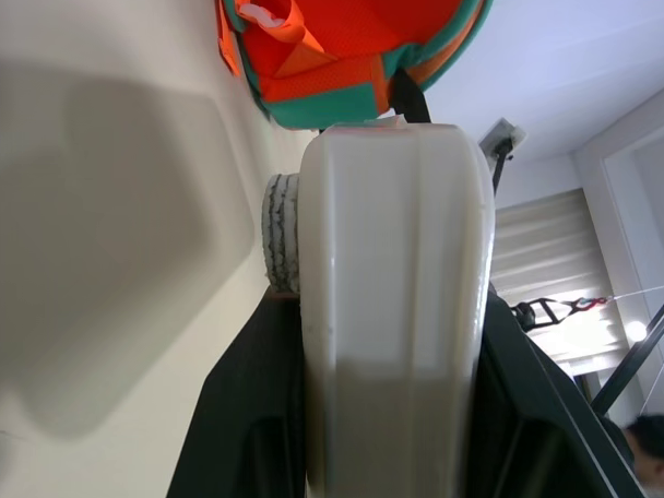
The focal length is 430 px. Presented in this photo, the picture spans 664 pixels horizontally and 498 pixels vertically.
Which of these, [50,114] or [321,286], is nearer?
[321,286]

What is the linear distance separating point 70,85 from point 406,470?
5.82 inches

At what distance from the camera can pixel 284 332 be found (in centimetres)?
6.6

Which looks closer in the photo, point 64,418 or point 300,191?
point 300,191

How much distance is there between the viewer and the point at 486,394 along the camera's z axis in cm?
5.9

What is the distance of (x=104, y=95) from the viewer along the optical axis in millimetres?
154

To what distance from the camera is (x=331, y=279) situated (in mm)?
61

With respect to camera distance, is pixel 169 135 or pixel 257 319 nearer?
pixel 257 319

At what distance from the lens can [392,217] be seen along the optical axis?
61 mm

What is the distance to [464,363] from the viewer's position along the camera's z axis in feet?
0.200

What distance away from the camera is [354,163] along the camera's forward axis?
6.2cm

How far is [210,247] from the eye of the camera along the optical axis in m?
0.210

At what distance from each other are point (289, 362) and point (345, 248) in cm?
1.8

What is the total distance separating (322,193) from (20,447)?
9.5 cm

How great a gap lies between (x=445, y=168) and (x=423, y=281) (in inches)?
0.64

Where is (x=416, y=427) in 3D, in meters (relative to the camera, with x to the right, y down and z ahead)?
(0.012, 0.026, 0.063)

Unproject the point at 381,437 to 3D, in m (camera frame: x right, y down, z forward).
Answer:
(0.007, 0.028, 0.063)

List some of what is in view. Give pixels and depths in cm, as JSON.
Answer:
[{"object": "box", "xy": [393, 321], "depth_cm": 6.1}]
